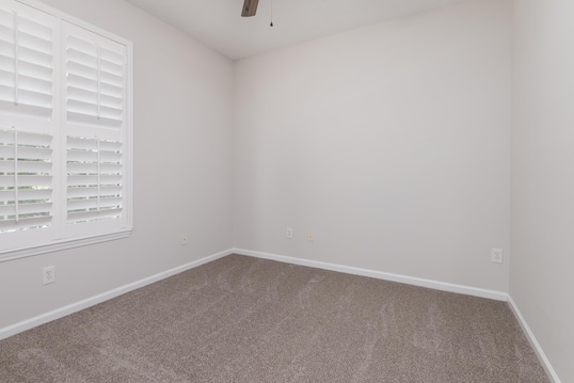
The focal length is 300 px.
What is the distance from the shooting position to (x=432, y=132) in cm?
281

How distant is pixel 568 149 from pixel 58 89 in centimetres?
315

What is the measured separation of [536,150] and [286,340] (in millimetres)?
1987

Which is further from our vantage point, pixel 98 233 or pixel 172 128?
pixel 172 128

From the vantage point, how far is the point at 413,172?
2912 mm

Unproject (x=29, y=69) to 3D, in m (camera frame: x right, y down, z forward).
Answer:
(-1.76, -0.83, 1.90)

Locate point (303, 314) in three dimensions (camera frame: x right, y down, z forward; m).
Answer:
(0.12, 0.94, 2.34)

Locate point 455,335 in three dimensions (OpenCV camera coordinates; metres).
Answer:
(1.11, 0.95, 2.06)

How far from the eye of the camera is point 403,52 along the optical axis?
2889mm

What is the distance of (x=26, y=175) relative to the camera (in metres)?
1.92

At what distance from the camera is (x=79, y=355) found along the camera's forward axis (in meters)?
1.73

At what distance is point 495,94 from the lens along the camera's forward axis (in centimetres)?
257

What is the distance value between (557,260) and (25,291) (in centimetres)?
322

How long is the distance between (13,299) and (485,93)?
12.9 feet

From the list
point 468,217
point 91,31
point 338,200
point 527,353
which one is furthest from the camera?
point 338,200

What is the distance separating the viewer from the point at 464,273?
109 inches

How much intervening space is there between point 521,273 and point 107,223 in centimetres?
325

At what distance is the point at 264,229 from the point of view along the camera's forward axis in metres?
3.79

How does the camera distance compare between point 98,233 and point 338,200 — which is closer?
point 98,233

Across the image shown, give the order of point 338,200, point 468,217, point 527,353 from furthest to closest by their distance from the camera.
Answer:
point 338,200
point 468,217
point 527,353

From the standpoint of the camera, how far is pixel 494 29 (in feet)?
8.34

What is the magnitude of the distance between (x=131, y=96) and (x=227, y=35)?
130 cm
